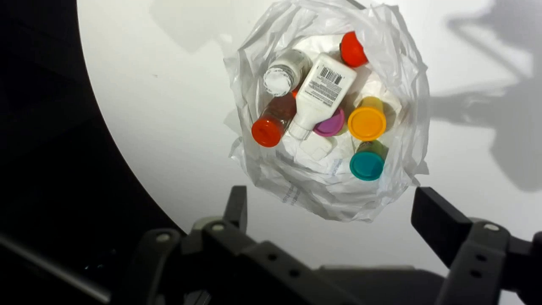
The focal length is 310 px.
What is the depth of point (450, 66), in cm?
40.5
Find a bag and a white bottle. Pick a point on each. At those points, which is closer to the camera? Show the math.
Bag: pixel (343, 198), depth ≈ 54.5 cm
White bottle: pixel (330, 79), depth ≈ 40.5 cm
Compare the depths: 40.5 < 54.5
Answer: white bottle
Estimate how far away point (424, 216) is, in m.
0.148
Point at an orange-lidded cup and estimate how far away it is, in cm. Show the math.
Location: (366, 119)
Edge pixels: (362, 99), (370, 141)
Apparent size = √((370 - 362)² + (141 - 99)²) = 43 px
Actual size ≈ 6.1 cm
Depth = focal length · actual size / apparent size = 310 · 6.1 / 43 = 44.0 cm
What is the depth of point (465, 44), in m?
0.384
